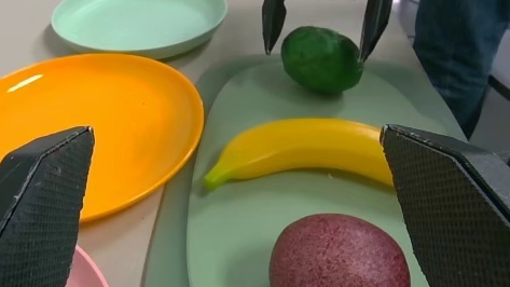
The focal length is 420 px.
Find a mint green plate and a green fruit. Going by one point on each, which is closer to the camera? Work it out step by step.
Mint green plate: at (154, 17), depth ~ 49.6 cm
Green fruit: at (320, 58), depth ~ 34.0 cm
Compare the depths: 34.0 < 49.6
Answer: green fruit
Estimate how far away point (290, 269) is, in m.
0.183
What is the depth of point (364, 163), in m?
0.272
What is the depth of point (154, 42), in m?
0.441
